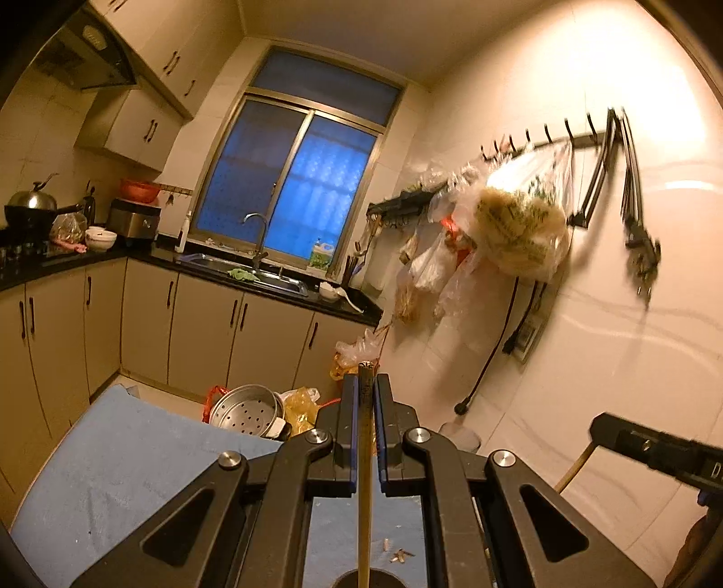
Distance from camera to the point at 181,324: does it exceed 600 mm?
yes
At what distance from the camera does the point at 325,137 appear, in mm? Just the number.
1720
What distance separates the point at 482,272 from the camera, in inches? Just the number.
24
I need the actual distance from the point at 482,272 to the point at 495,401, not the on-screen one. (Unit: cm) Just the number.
31
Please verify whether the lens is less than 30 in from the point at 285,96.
no
